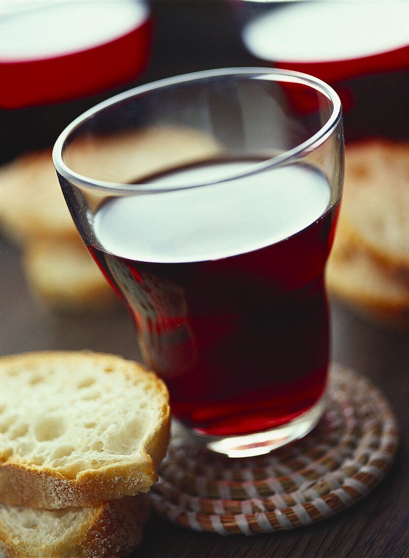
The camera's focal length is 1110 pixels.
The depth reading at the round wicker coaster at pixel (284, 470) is 315 millimetres.
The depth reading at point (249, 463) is 321 millimetres.
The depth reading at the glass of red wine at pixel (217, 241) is 293 millimetres.
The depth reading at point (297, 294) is 304 millimetres.
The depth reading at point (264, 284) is 293 millimetres.
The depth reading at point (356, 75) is 362 millimetres.
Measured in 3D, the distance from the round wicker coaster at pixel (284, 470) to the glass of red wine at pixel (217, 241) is 71 millimetres.
